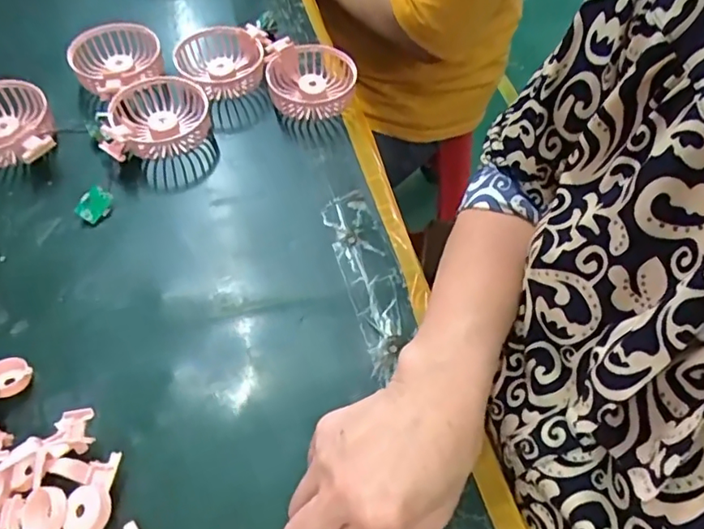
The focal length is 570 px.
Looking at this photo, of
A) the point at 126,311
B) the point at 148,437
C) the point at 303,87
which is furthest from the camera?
the point at 303,87

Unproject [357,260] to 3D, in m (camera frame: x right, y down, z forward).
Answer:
(0.004, -0.004, 0.472)

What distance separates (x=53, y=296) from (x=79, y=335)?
0.046 m

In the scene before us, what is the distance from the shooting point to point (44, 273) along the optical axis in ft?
1.504

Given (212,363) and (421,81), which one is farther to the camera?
(421,81)

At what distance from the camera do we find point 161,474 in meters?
0.365

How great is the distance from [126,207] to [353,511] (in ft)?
1.139

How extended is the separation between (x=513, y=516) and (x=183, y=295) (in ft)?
0.942

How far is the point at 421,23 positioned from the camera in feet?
2.018

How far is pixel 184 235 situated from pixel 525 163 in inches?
11.07

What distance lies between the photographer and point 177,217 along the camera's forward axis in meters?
0.496

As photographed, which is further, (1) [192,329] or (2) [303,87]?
(2) [303,87]

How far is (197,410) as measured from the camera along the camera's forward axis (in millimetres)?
398

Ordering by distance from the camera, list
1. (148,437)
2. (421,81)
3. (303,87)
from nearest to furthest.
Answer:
1. (148,437)
2. (303,87)
3. (421,81)

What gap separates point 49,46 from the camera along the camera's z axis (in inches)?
29.52

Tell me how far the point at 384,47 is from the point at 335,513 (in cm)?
66.0

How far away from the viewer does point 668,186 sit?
0.804 feet

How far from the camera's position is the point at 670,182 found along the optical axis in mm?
244

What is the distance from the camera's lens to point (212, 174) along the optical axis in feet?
1.779

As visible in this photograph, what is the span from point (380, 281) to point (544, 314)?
0.156 meters

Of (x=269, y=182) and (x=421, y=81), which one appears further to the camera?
(x=421, y=81)

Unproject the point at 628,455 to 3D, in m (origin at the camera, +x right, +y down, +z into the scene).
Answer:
(0.137, 0.094, 0.279)

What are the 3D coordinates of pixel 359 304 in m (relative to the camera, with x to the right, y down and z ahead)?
(0.006, 0.032, 0.450)
